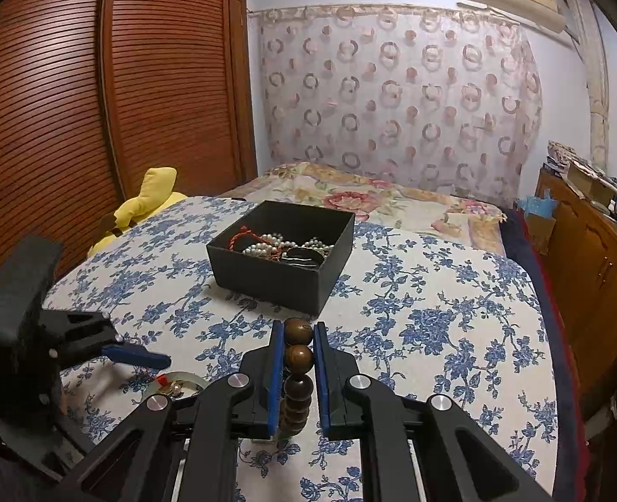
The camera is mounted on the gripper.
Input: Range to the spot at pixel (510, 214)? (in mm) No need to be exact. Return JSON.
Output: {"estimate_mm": 1090}
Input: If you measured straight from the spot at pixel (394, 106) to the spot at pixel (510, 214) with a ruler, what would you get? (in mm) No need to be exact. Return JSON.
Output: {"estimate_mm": 1177}
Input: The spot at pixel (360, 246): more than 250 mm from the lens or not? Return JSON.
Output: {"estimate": true}
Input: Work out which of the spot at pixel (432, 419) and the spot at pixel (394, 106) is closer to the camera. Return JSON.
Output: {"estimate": "spot at pixel (432, 419)"}
